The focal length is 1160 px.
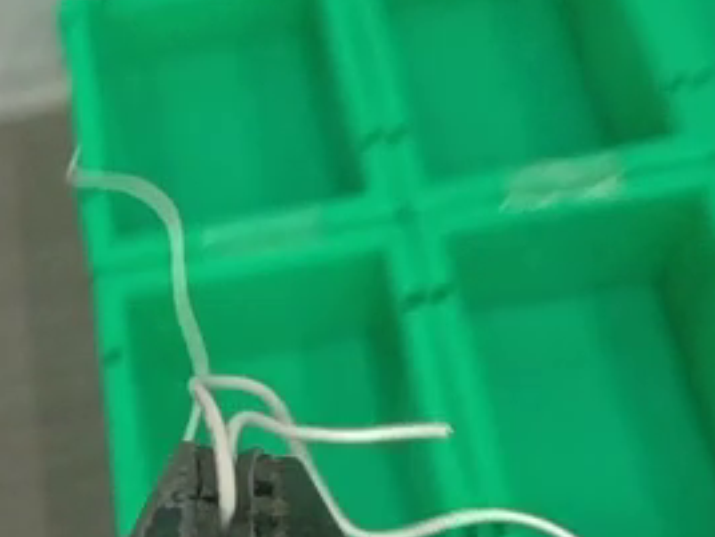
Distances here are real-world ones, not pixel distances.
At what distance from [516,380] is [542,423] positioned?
0.021 m

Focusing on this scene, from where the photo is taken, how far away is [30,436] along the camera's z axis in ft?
1.579

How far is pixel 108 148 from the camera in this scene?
46.8 cm

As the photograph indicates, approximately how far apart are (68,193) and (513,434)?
0.234 metres

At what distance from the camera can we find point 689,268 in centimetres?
46.6

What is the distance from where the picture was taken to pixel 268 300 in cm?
45.0

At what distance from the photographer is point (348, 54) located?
473 mm

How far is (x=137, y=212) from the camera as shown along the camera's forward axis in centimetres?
46.8

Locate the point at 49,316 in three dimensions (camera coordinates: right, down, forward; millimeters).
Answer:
(-139, 22, 508)

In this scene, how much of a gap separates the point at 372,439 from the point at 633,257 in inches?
5.08

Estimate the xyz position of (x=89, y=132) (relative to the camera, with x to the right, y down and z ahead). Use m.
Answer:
(-0.109, -0.055, 0.460)

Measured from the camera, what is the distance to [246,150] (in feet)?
1.784

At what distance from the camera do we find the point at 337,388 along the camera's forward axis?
48.6 cm

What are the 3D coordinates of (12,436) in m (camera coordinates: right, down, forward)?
(-0.149, 0.072, 0.481)

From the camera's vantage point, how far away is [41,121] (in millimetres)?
559

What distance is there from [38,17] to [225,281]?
207mm
